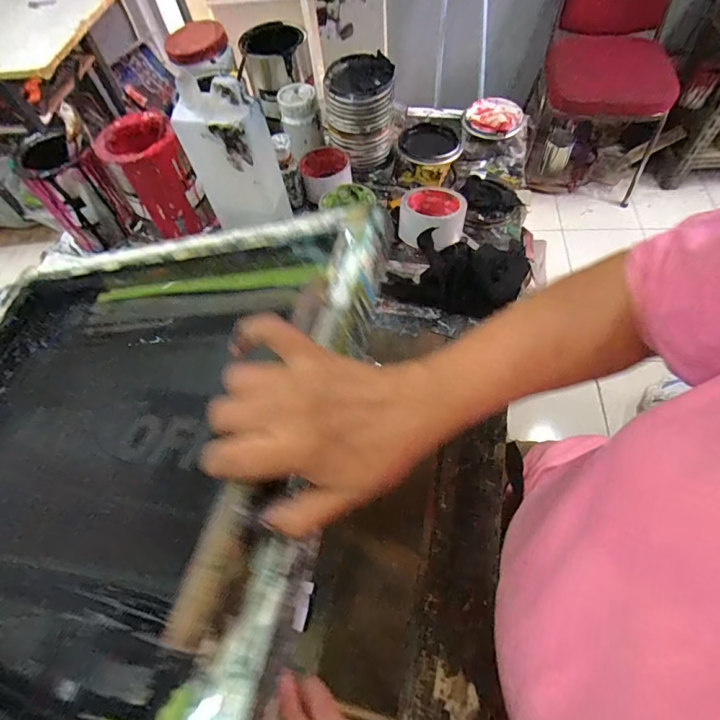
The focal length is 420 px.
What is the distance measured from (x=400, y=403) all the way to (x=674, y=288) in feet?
0.66

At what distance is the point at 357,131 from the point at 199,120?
0.25 metres

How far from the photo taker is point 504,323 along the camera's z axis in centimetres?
30.9

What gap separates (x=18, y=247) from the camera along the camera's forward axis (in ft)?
6.79

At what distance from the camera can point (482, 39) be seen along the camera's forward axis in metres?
1.69

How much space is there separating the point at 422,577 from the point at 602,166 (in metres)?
2.02

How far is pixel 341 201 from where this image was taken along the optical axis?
641 millimetres

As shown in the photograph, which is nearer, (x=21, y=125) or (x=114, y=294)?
(x=114, y=294)

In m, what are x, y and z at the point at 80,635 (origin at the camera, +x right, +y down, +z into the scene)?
(-0.196, 0.193, 0.294)

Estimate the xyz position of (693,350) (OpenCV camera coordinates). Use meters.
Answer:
(0.220, -0.006, 0.276)

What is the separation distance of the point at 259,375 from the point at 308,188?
48.2cm

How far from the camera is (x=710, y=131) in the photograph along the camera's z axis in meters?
1.60

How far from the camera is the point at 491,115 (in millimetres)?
747

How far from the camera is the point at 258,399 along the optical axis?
24.9cm

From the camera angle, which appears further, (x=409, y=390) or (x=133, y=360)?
(x=133, y=360)

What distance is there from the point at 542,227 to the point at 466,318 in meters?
1.34

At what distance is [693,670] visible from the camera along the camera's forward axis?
18.5cm

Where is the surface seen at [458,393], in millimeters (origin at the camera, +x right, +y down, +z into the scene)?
(65, 22, 277)

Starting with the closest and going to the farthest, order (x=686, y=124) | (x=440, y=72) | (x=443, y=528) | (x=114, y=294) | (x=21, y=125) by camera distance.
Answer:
(x=443, y=528) → (x=114, y=294) → (x=21, y=125) → (x=686, y=124) → (x=440, y=72)

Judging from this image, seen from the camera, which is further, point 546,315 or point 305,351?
point 546,315

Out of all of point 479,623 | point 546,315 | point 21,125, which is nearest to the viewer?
point 546,315

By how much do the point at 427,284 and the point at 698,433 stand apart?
421mm

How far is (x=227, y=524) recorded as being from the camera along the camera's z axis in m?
0.23
